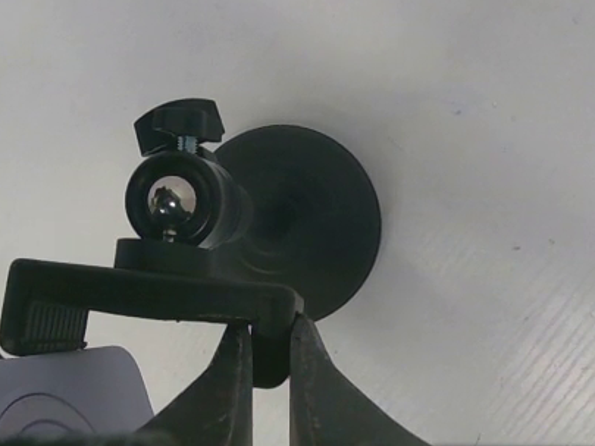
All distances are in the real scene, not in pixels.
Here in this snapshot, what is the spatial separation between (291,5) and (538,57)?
0.464ft

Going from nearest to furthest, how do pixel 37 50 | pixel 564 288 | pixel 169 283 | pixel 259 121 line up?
pixel 169 283 < pixel 564 288 < pixel 259 121 < pixel 37 50

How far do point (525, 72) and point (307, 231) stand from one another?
139 millimetres

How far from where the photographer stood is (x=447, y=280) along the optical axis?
1.009 feet

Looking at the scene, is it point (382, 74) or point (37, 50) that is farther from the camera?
point (37, 50)

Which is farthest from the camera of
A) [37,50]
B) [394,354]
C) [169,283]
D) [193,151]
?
[37,50]

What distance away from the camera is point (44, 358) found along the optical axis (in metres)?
0.139

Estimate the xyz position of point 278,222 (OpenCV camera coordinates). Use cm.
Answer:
(-1.0, 0.0, 31.0)

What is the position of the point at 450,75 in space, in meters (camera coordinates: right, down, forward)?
(0.082, -0.079, 0.317)

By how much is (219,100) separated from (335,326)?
154mm

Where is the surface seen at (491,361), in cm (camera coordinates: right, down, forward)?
(10.1, 7.3, 29.7)

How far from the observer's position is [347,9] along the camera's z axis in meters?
0.337

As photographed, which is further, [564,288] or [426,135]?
[426,135]

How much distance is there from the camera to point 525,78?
306 mm

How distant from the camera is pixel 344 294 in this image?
312 mm

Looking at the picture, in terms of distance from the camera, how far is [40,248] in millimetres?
388

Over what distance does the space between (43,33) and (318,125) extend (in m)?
0.213

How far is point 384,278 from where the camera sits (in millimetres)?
317

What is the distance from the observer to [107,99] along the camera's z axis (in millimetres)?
381

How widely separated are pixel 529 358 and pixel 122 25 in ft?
1.051

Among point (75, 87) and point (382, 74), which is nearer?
point (382, 74)

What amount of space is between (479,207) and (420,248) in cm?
3.7

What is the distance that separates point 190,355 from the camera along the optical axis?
1.142ft
